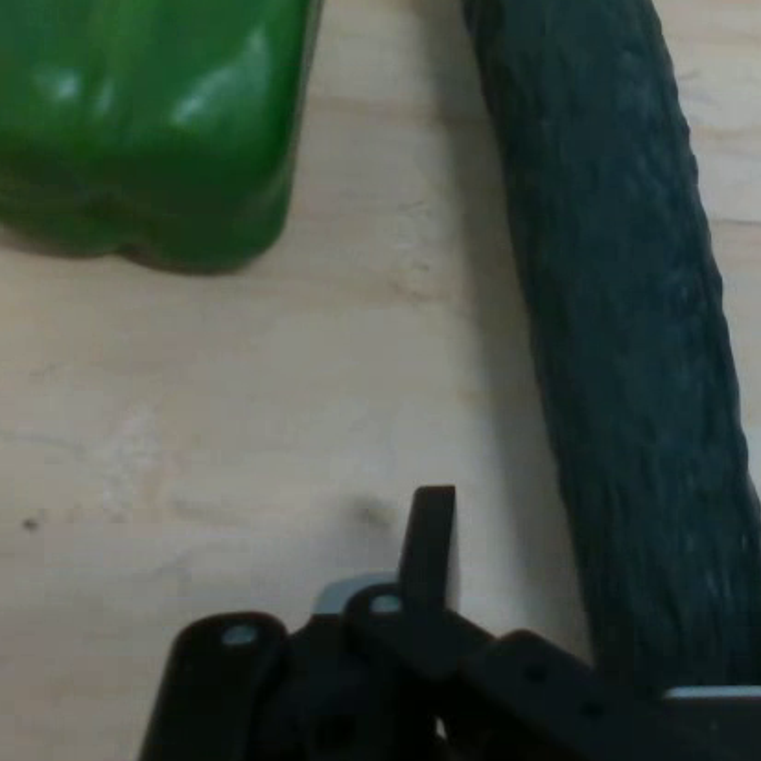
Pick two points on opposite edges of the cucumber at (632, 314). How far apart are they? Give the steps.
Physical span ≈ 3.3 cm
Endpoints: (530, 334), (720, 297)
Apparent span = sqrt((720 - 530)^2 + (334 - 297)^2) = 194 px
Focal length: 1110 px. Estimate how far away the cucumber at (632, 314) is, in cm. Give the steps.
Distance = focal length * physical span / apparent span = 1110 * 3.3 / 194 = 18.9 cm
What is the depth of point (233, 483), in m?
0.19
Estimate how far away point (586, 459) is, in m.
0.18
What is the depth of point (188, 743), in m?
0.11
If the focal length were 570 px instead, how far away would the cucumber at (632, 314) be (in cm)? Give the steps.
Distance = focal length * physical span / apparent span = 570 * 3.3 / 194 = 9.7 cm
